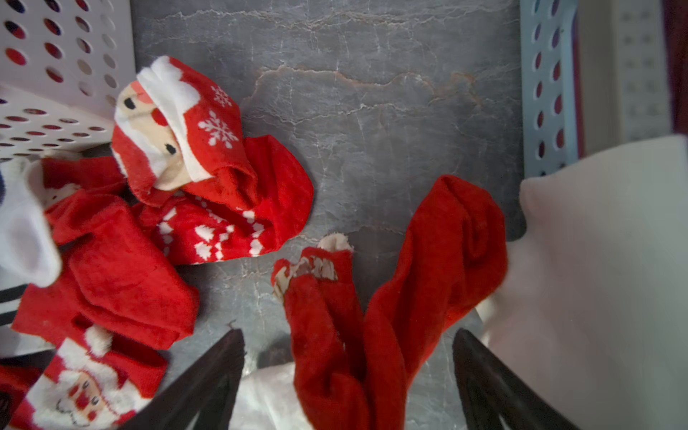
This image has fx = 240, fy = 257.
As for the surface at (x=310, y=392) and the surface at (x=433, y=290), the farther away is the surface at (x=433, y=290).
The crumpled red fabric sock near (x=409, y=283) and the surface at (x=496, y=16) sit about 0.165 m from each other.
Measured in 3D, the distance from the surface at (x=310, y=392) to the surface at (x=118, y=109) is 0.191 m.
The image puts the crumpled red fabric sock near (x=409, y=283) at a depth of 0.116 m.
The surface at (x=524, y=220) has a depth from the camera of 0.141 m.
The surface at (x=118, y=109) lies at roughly 0.153 m from the camera.
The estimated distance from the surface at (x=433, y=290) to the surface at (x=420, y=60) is 0.136 m.
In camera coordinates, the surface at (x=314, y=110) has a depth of 0.171 m.
